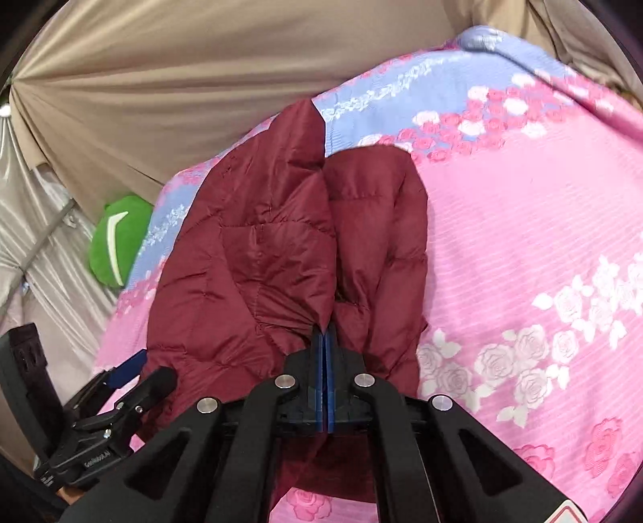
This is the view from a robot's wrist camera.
Prompt: Estimate how far from the lens the beige curtain at (181, 81) is. Measure in mm.
Response: 392 mm

Prompt: Estimate how far from the lens the green cushion at (117, 237) is. Measure in mm.
Response: 677 mm

Prompt: Estimate how far from the lens point (352, 243) is. Measure in mm.
Response: 143 mm

